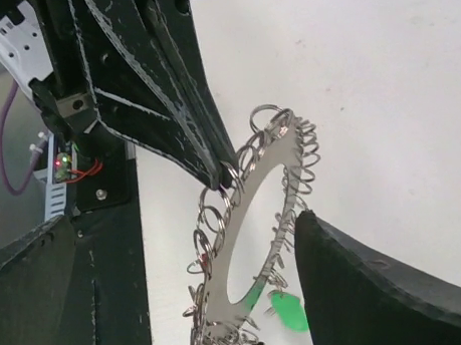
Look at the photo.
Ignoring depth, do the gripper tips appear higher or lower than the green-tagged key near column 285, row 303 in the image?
Higher
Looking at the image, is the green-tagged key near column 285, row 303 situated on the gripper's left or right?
Right
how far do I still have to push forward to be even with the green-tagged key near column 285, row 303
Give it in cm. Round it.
9 cm
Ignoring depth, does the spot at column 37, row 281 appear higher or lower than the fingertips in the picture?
Lower
